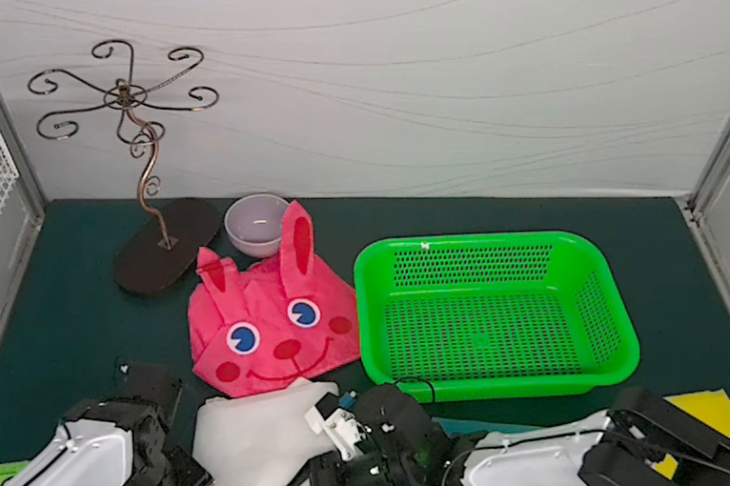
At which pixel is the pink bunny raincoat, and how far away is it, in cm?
(261, 319), 105.4 cm
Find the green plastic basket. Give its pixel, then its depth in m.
(493, 312), 1.088 m
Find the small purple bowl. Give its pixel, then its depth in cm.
(253, 216), 114.5 cm
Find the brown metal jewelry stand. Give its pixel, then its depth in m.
(175, 234), 1.163 m
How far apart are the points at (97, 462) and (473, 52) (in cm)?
76.3
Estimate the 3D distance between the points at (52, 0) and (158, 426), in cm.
64.4
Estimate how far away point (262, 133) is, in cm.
117.7
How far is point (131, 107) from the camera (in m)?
0.920
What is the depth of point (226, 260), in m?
1.127
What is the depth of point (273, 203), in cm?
116.9
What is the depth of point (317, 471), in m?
0.793
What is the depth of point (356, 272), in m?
1.021
